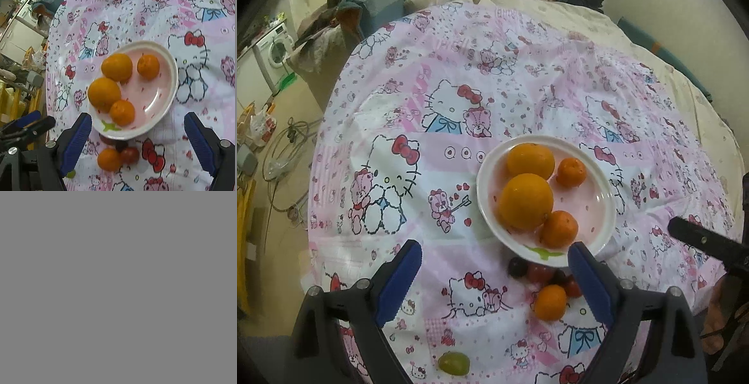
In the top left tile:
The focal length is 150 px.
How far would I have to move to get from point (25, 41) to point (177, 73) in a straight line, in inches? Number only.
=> 106.2
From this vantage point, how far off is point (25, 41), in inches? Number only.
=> 82.1
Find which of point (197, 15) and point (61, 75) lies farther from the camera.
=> point (61, 75)
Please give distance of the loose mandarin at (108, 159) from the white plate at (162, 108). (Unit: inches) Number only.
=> 4.9
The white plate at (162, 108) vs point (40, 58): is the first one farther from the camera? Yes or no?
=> No.
